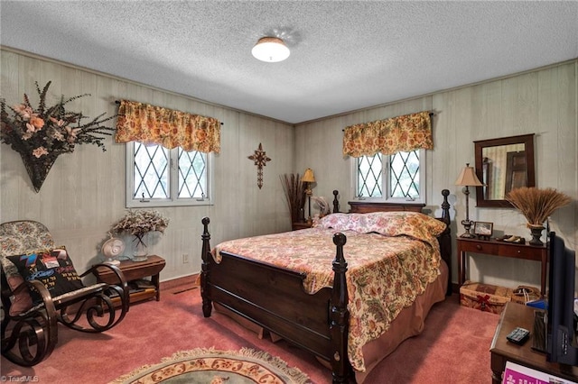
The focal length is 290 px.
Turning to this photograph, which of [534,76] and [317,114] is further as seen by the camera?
[317,114]

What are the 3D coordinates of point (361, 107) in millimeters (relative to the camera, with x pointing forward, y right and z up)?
(4438, 1122, 1304)

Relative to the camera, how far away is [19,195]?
2721mm

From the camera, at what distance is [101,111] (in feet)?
10.6

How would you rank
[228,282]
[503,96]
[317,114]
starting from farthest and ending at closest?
1. [317,114]
2. [503,96]
3. [228,282]

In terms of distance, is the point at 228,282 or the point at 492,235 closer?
the point at 228,282

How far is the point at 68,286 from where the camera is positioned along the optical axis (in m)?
2.50

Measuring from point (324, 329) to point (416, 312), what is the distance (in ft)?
3.44

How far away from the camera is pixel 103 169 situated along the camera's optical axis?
326cm

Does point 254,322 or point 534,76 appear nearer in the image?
point 254,322

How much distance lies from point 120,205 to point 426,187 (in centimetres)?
387

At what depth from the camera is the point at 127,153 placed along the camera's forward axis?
3.44 metres

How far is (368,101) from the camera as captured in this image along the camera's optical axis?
163 inches

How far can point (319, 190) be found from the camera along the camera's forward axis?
5.10m

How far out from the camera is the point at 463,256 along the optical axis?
3410 millimetres

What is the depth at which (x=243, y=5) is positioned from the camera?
204cm

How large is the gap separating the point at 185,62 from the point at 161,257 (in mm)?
2341

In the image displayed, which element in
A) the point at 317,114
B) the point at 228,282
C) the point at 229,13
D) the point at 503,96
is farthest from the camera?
the point at 317,114

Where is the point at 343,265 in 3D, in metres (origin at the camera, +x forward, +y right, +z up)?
(1.79, 0.34, -0.46)

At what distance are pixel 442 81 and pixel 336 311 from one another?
3.01 meters

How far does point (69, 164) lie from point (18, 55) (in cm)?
108

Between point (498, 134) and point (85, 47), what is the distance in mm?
4368

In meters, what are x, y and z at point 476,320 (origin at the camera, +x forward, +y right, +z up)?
(2.79, 1.82, -1.25)
